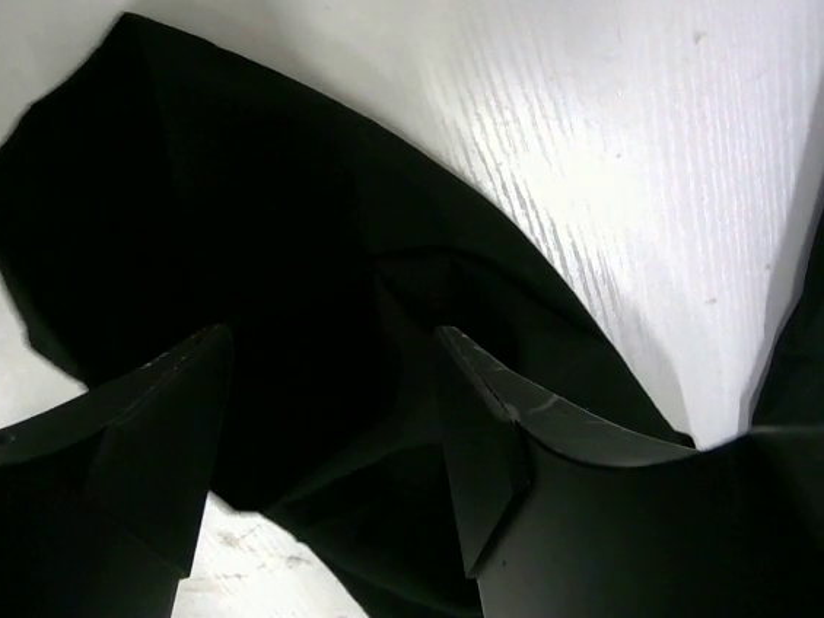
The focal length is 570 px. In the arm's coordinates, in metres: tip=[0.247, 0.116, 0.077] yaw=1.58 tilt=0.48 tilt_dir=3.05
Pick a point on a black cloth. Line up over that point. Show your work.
Black cloth: at (257, 239)
Spot straight below the gripper: (336, 249)
Offset right in the image: about -0.028 m
Offset up in the image: about 0.004 m
Image right, in the arm's axes = (cos(yaw), sin(yaw)) = (cos(1.58), sin(1.58)) = (-0.009, 1.000)
Image up, in the arm's axes = (-sin(yaw), cos(yaw)) = (-1.000, -0.009)
Move = offset right * image right + offset up * image up = -0.028 * (-0.009, 1.000) + 0.004 * (-1.000, -0.009) = (-0.004, -0.028) m
Target = tip + move = (0.247, 0.116) + (-0.004, -0.028) = (0.243, 0.088) m
Distance to move = sqrt((-0.004)^2 + (-0.028)^2) = 0.028 m
Lined up before the move (within 0.02 m)? 0.028 >= 0.02, so no
